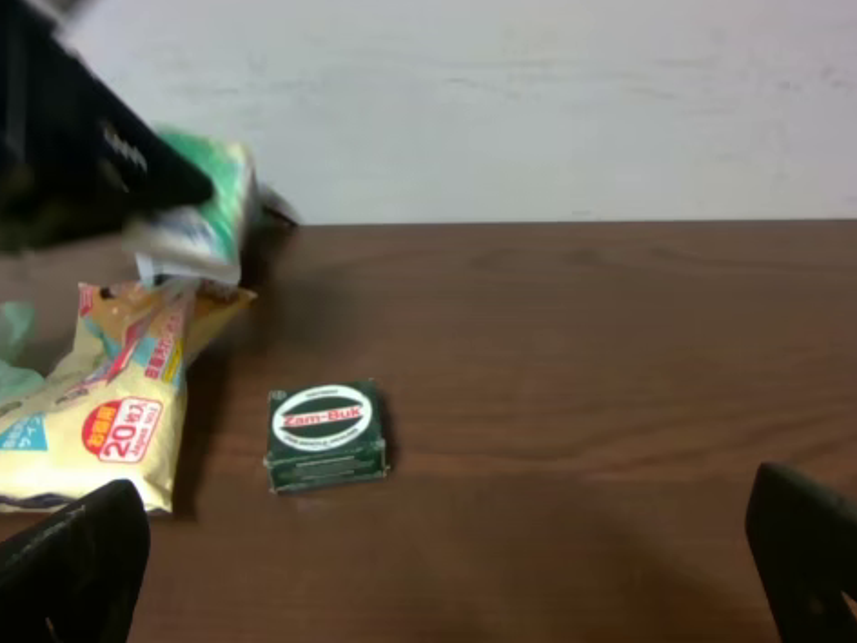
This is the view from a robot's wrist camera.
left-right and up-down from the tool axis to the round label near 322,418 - Left by 2.5 inches / down by 4.6 inches.
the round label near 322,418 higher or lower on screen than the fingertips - Higher.
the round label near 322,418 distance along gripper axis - 7.9 inches.
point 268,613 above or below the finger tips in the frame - Below.
